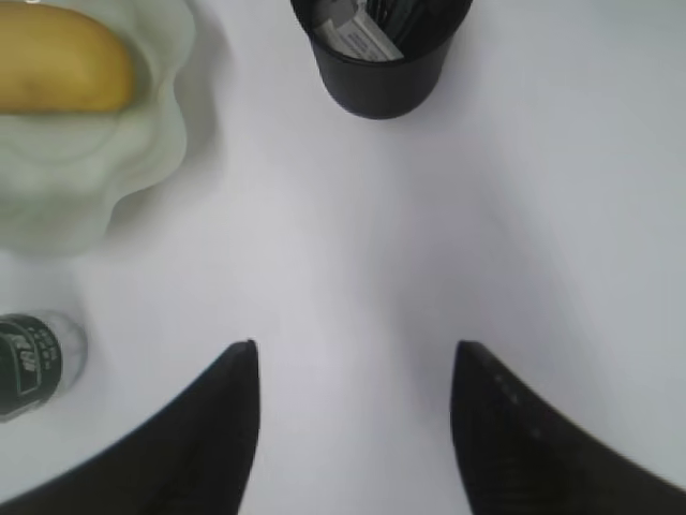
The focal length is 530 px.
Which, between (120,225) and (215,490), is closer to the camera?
(215,490)

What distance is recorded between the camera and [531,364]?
1.072 ft

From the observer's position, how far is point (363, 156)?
333 millimetres

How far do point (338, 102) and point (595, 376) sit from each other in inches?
9.10

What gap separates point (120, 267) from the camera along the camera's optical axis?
0.341 m

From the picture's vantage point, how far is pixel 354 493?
0.332m

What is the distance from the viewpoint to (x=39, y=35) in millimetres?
291

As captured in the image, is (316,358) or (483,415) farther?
(316,358)

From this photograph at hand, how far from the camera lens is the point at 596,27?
0.325 m

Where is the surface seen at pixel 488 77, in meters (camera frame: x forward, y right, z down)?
(0.328, 0.090, -0.099)

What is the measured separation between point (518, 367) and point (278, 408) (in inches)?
5.99

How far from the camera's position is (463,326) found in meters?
0.329

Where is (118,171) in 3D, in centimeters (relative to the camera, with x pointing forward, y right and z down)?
(33.0, -14.0, -4.2)

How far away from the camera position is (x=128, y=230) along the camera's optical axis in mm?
341

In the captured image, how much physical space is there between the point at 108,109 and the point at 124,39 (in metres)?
0.051

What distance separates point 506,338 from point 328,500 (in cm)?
15.1
